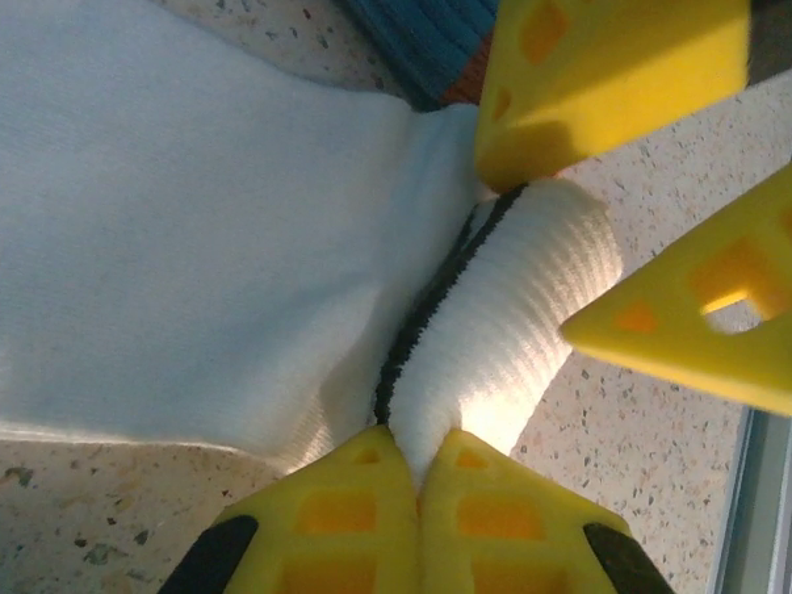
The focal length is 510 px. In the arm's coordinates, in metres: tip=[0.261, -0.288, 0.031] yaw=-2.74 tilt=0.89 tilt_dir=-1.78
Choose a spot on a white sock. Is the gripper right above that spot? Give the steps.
White sock: at (188, 225)
Spot straight below the gripper: (360, 454)
Offset right in the image ~ -0.039 m
Offset up in the image ~ 0.045 m
Image right, in the arm's axes = (cos(yaw), sin(yaw)) = (cos(-2.74), sin(-2.74)) = (-0.920, -0.391)
Image up, in the arm's axes = (-sin(yaw), cos(yaw)) = (0.391, -0.920)
Move = offset right * image right + offset up * image up = -0.039 * (-0.920, -0.391) + 0.045 * (0.391, -0.920) = (0.053, -0.026) m
New position = tip + move = (0.261, -0.288) + (0.053, -0.026) = (0.314, -0.314) m
Distance to move = sqrt(0.053**2 + (-0.026)**2) = 0.059 m
Lined up (within 0.02 m)? 0.059 >= 0.02, so no
